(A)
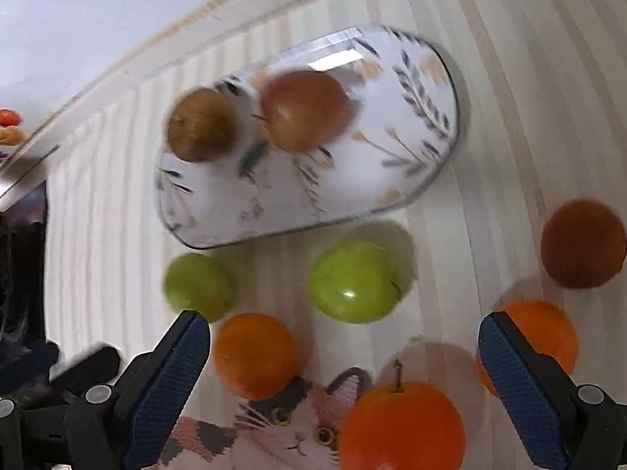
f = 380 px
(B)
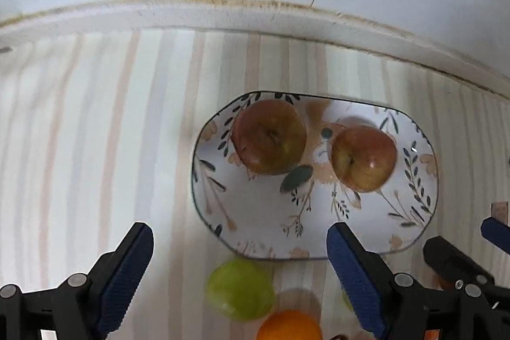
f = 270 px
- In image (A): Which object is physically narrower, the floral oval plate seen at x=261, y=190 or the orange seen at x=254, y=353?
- the orange
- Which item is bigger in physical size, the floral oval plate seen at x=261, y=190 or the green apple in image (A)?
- the floral oval plate
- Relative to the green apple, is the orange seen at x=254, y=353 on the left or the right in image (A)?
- left
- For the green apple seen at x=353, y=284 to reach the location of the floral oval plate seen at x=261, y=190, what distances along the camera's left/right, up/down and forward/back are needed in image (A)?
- 7.5 cm to the left; 6.3 cm up; 8.3 cm forward
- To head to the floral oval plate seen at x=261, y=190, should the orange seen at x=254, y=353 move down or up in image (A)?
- up
